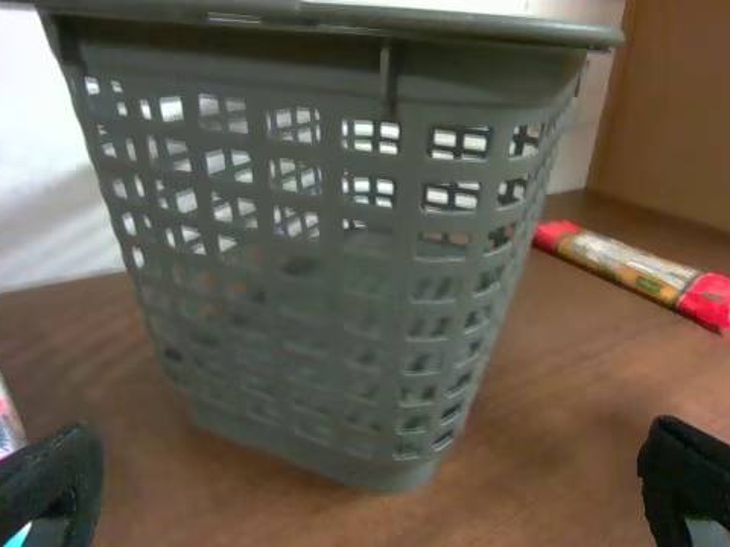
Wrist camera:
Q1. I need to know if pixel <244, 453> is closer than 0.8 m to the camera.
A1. Yes

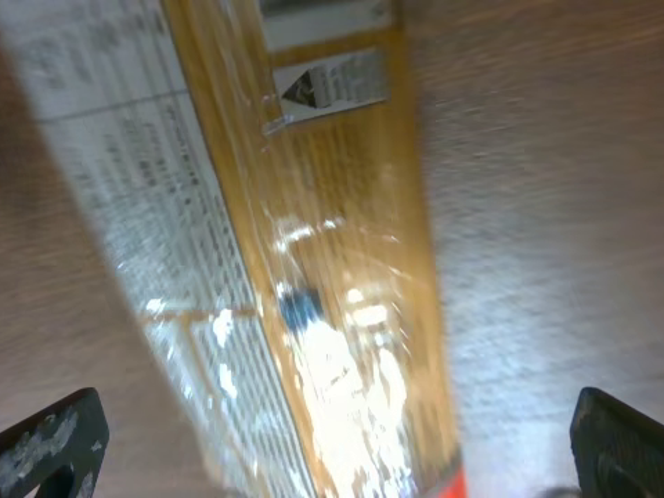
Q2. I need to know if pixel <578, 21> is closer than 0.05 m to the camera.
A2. No

